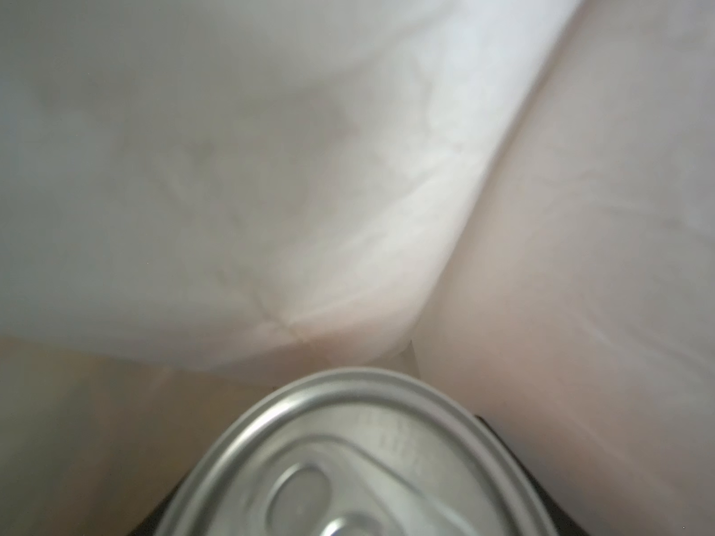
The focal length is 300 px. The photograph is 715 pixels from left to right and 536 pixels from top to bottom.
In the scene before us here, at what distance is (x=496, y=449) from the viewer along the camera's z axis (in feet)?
0.21

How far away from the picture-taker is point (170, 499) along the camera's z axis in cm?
6.5

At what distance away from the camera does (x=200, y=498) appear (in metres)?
0.07

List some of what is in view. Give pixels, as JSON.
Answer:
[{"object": "orange soda can", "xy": [355, 468]}]

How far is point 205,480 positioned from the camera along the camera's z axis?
0.233 feet

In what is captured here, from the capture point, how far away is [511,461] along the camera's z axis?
0.06 metres

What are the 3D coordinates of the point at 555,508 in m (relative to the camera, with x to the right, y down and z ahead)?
(0.036, 0.041, 0.055)

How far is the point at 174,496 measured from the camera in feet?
0.20

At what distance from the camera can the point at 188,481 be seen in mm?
66

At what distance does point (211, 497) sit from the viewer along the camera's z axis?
0.247 ft
